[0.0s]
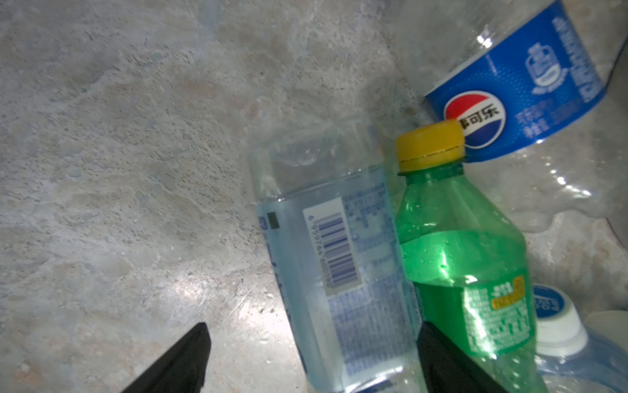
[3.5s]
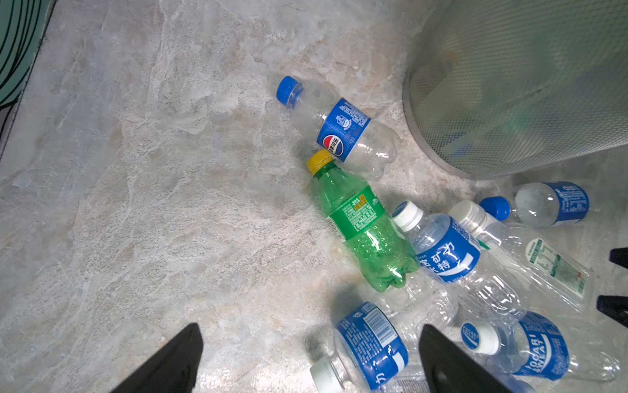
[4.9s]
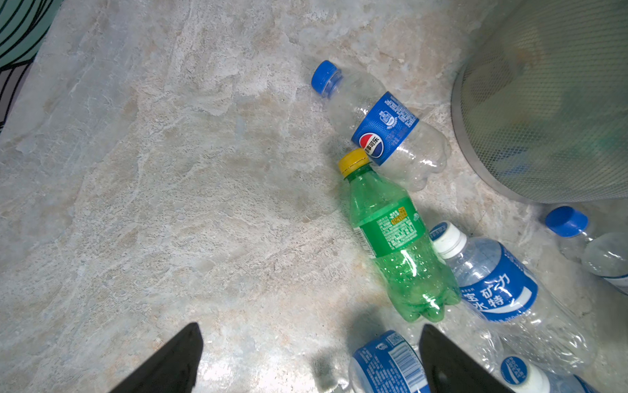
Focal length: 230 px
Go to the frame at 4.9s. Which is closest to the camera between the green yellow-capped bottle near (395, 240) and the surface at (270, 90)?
The green yellow-capped bottle near (395, 240)
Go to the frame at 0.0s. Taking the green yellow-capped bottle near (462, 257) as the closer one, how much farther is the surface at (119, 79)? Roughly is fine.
24 millimetres
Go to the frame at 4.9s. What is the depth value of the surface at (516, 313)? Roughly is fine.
202 millimetres
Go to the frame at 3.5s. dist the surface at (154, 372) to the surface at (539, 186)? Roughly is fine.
417 millimetres
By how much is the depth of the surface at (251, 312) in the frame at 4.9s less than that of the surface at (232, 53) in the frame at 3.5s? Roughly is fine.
88 millimetres
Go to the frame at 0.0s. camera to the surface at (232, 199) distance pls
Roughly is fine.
133 millimetres
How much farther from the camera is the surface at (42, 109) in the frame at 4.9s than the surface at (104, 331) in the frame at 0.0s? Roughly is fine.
98 millimetres
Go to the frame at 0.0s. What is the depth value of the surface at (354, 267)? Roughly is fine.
86 millimetres
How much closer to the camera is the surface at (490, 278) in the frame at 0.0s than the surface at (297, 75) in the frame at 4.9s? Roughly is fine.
184 millimetres
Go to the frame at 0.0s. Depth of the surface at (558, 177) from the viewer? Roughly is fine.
102 millimetres
